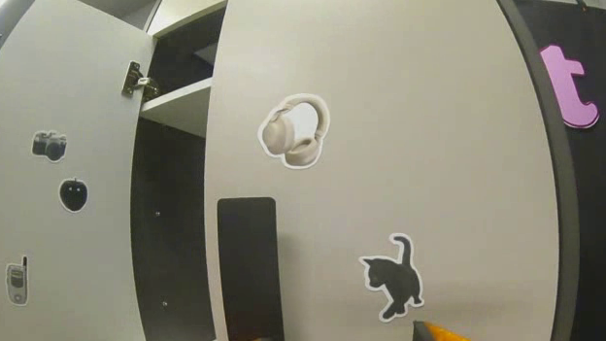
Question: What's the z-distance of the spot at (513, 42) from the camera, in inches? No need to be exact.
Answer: 8 in

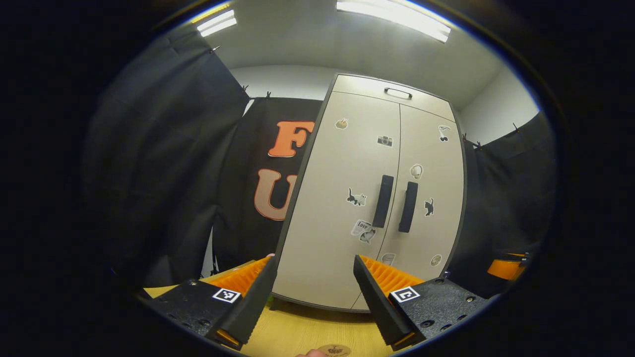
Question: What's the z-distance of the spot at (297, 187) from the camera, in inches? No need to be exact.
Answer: 17 in

